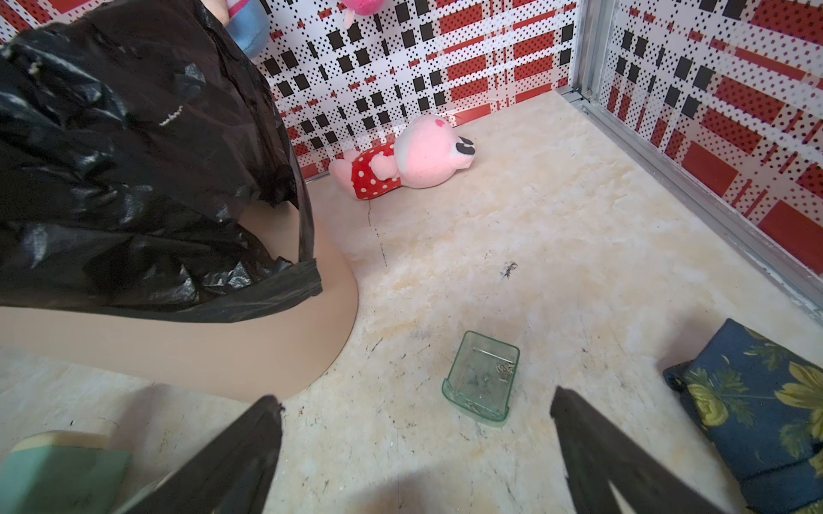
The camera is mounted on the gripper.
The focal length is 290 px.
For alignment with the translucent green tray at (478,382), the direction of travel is right.
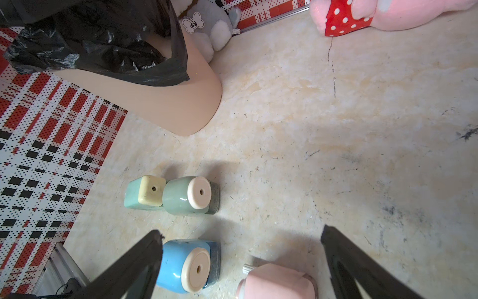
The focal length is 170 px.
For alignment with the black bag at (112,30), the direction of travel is left.
